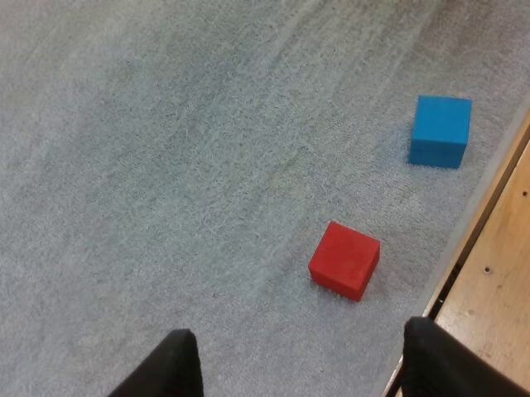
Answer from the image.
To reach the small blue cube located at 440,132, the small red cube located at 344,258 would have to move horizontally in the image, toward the right.
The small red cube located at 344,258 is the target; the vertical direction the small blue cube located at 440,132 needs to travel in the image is down.
